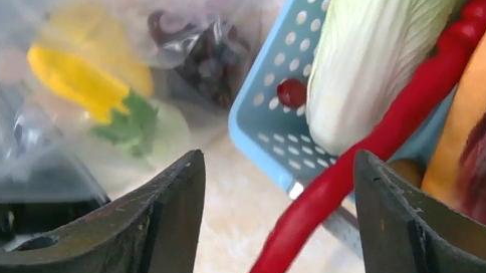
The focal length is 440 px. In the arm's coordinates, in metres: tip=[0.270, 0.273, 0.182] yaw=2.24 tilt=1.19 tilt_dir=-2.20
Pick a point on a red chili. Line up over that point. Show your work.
Red chili: pixel (437, 74)
Spot straight below the gripper: (428, 180)
Offset right in the picture ≈ 0.030 m
Offset up in the picture ≈ 0.048 m
Picture right, in the arm's axes = (cos(yaw), sin(yaw)) = (cos(2.24), sin(2.24)) = (-0.620, 0.784)
Picture up, in the arm's axes = (-sin(yaw), cos(yaw)) = (-0.784, -0.620)
Move = offset right × picture right + offset up × picture up = 0.030 × (-0.620, 0.784) + 0.048 × (-0.784, -0.620) = (-0.056, -0.006) m
Goal = tip + move = (0.270, 0.273) + (-0.056, -0.006) = (0.214, 0.267) m
Length of the move = √((-0.056)² + (-0.006)²) = 0.056 m
Lined up to begin with (within 0.02 m)? 0.056 ≥ 0.02, so no
